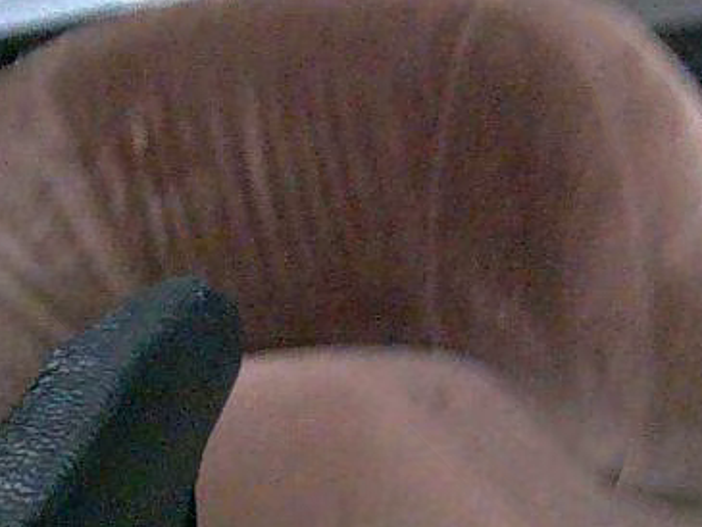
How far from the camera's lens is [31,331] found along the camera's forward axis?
813 millimetres

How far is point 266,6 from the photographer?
80.1cm

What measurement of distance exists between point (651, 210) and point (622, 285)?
0.055m

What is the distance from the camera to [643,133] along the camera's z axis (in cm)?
54.8

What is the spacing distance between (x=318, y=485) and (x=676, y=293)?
324 millimetres

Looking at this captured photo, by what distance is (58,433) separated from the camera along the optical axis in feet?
0.225

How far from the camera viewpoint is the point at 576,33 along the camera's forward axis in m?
0.628

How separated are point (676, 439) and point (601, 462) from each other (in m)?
0.077

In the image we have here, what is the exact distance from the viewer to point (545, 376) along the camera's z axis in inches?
24.68

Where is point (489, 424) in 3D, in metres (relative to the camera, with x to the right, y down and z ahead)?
(0.121, 0.141, 0.679)

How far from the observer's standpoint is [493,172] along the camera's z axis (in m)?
0.655

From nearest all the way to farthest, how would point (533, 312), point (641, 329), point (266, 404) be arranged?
point (641, 329)
point (533, 312)
point (266, 404)

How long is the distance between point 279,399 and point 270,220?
179mm

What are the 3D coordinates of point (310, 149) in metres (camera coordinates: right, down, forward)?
(-0.039, -0.112, 0.774)

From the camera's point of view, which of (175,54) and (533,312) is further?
(175,54)

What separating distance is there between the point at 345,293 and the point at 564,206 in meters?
0.290

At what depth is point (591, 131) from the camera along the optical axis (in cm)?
57.0

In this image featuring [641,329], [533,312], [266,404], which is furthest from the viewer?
[266,404]

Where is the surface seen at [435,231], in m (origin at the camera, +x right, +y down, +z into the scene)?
(0.079, -0.030, 0.729)

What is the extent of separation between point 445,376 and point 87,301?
37.9 centimetres

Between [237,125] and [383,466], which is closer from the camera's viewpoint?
[383,466]

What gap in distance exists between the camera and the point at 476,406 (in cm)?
70.5

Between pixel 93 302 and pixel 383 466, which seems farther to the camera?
pixel 93 302
